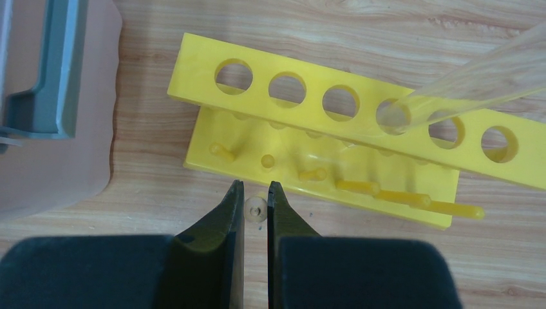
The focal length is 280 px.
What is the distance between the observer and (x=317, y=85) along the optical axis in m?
0.160

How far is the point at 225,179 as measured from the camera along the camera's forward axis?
0.242 m

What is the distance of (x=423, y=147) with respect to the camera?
0.158 meters

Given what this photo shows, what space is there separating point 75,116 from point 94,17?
0.374 feet

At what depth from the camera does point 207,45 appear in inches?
6.26

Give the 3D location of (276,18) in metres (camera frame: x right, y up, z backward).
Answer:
(0.006, 0.126, -0.259)

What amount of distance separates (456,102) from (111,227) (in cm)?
26.1

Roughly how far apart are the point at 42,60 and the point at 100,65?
0.084 m

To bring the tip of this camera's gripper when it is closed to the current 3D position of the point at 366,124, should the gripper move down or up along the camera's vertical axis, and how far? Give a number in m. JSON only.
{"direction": "up", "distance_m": 0.036}

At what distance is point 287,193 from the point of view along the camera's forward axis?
243mm

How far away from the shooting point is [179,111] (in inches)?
9.72

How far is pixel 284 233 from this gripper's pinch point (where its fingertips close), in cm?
7.1

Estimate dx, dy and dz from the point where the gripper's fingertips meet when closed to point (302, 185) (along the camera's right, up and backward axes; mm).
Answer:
(32, -8, -81)

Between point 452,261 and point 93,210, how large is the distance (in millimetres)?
316

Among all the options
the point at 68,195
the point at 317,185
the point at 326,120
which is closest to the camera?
the point at 326,120

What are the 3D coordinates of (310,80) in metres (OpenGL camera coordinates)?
(0.023, 0.042, -0.160)

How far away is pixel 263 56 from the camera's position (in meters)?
0.160

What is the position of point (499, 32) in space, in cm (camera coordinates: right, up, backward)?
(22.1, 11.6, -26.5)

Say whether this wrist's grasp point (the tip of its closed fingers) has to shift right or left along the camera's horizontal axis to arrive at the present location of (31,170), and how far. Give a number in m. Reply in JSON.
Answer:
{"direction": "left", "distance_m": 0.113}

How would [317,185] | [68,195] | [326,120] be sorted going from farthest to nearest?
[317,185], [68,195], [326,120]

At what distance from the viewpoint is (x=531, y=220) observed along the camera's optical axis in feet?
0.812

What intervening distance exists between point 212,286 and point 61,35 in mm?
142

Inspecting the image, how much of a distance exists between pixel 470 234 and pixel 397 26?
0.666 ft

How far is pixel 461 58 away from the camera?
261mm

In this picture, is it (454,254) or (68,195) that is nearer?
(68,195)

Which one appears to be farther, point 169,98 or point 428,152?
point 169,98

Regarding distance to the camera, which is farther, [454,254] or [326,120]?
[454,254]
